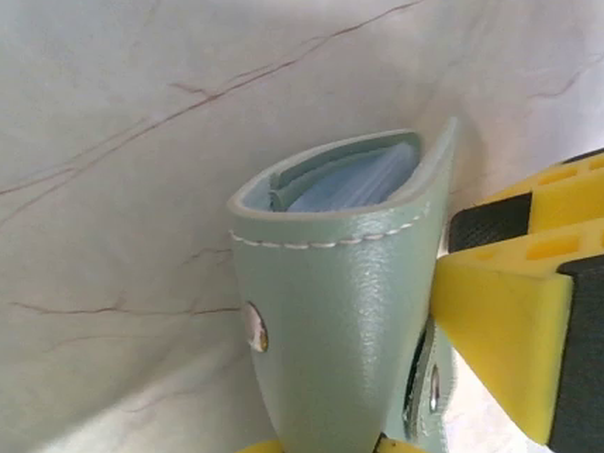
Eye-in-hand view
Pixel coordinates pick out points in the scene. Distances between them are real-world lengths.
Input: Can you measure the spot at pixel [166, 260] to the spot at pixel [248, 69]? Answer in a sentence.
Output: A string stretched from the spot at pixel [166, 260] to the spot at pixel [248, 69] would measure 37 mm.
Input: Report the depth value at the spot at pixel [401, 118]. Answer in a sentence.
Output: Measured from the camera, the spot at pixel [401, 118] is 128 mm away.
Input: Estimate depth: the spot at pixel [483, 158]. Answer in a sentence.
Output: Looking through the camera, the spot at pixel [483, 158] is about 152 mm away.
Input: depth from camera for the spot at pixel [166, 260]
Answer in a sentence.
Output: The distance between the camera and the spot at pixel [166, 260] comes out to 99 mm.
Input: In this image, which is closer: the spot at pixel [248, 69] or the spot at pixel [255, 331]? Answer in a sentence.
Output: Between the spot at pixel [255, 331] and the spot at pixel [248, 69], the nearer to the camera turns out to be the spot at pixel [255, 331].
